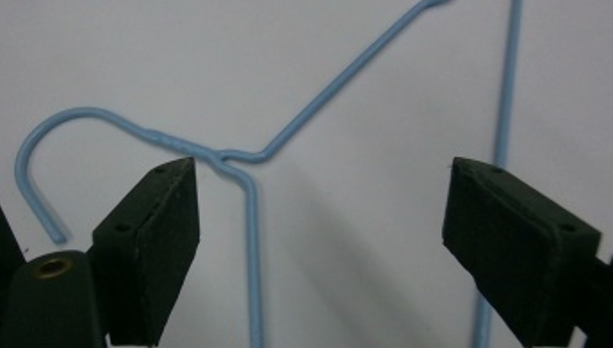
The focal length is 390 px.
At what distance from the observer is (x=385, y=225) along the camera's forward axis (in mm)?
159

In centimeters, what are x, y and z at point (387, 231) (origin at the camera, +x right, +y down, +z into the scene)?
(3.2, 2.3, 15.8)

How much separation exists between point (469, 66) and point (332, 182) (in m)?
0.095

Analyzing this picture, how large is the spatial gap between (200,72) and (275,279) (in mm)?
104

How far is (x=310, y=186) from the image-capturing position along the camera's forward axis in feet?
0.537

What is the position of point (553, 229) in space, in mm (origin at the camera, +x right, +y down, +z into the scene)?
(42, 9, 68)

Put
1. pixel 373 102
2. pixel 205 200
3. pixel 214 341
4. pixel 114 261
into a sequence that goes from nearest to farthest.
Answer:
pixel 114 261
pixel 214 341
pixel 205 200
pixel 373 102

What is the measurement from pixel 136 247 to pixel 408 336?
0.111 m

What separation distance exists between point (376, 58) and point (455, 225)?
0.119 meters

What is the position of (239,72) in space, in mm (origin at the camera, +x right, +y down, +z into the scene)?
(-33, -49, 185)

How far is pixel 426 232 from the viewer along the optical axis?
0.158 meters

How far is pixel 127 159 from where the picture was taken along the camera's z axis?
0.163 m

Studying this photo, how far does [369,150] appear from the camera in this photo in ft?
0.564

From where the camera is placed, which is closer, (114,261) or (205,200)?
(114,261)

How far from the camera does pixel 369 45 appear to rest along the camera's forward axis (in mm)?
196

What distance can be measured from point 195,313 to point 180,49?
12.5 centimetres

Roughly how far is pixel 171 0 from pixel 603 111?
0.729 ft

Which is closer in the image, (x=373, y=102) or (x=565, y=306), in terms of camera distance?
(x=565, y=306)

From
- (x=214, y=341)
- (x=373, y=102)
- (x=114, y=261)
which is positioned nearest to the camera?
(x=114, y=261)

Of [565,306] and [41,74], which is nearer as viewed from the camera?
[565,306]

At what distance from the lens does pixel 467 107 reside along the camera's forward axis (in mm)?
184

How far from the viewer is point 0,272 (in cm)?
23.9

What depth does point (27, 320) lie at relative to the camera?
0.053 m
